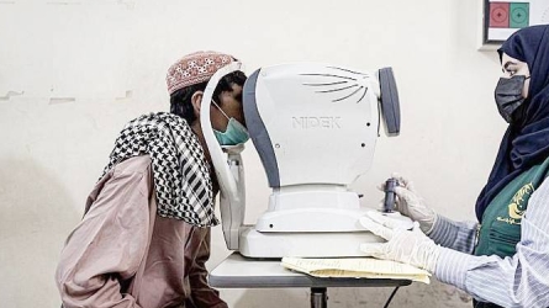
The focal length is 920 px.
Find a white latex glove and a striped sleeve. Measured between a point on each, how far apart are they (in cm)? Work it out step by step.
White latex glove: pixel (399, 243), depth ~ 207.7 cm
Striped sleeve: pixel (548, 239), depth ~ 197.7 cm
Offset in the image plane ~ 31.6 cm
Depth offset = 207.7 - 197.7 = 10.0 cm
Distance = sqrt(offset in the image plane**2 + depth offset**2) = sqrt(31.6**2 + 10.0**2) = 33.1 cm
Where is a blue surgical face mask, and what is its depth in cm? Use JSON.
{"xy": [231, 132], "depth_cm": 226.5}
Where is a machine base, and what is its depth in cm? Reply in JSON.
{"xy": [302, 244], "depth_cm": 209.6}
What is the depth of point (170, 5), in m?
2.90
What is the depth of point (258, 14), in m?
2.91
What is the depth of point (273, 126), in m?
2.10
